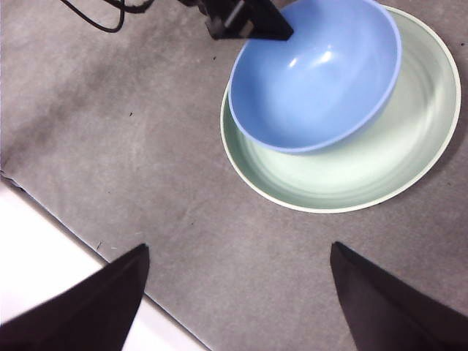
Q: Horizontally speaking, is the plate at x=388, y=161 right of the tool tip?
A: yes
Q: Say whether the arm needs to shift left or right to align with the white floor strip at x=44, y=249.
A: left
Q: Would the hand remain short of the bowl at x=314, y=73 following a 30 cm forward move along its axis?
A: no
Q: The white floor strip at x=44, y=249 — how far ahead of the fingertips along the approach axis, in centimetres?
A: approx. 22.4 cm
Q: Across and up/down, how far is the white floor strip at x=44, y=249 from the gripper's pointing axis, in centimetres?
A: 22.8 cm left and 14.9 cm down
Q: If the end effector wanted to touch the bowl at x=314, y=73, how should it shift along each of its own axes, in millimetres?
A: 68 mm right, 49 mm up and 215 mm forward
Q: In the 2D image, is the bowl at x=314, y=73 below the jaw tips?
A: no
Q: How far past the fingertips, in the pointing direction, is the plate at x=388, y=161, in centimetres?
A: approx. 15.8 cm
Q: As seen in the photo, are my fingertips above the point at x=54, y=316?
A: yes
